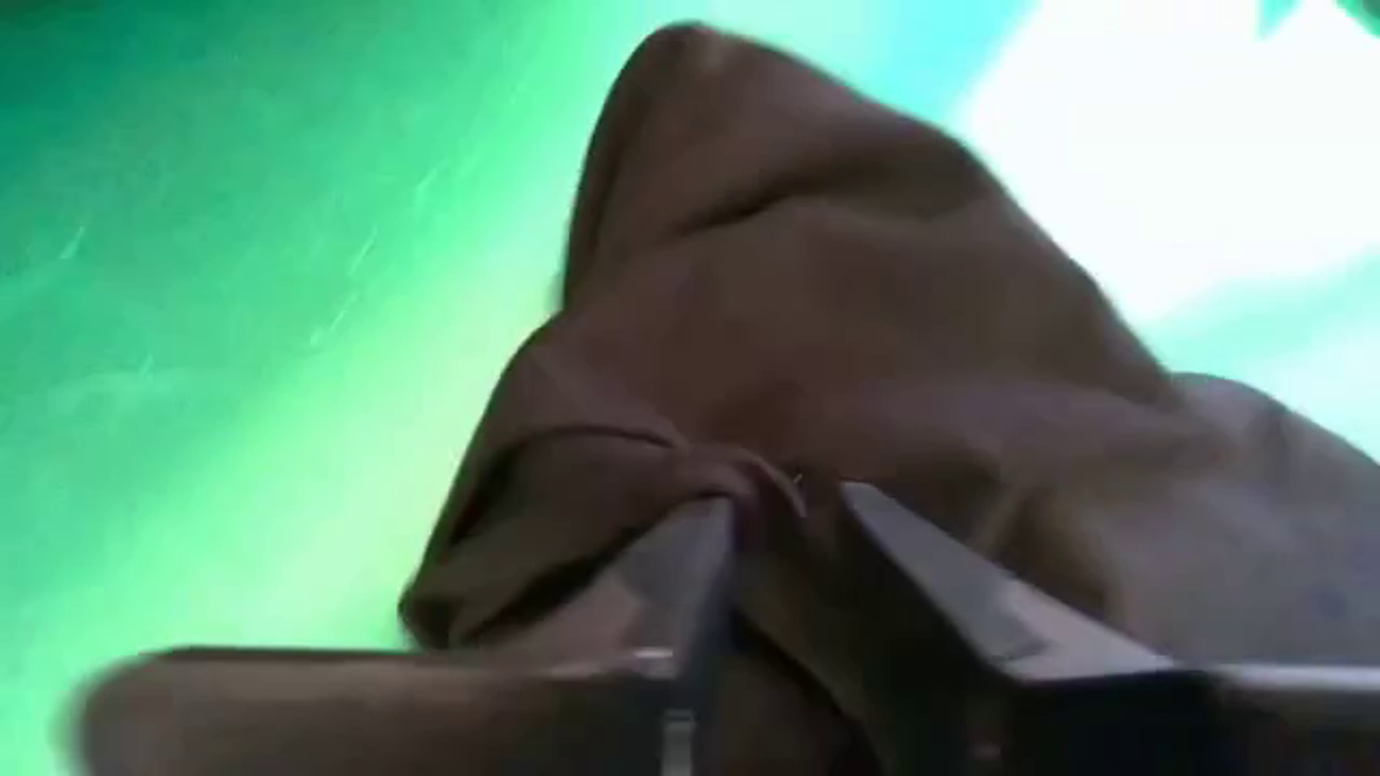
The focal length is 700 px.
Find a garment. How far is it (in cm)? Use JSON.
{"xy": [831, 324], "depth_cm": 13.4}
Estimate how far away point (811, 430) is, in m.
0.124
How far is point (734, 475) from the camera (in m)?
0.109
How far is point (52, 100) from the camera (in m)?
0.166
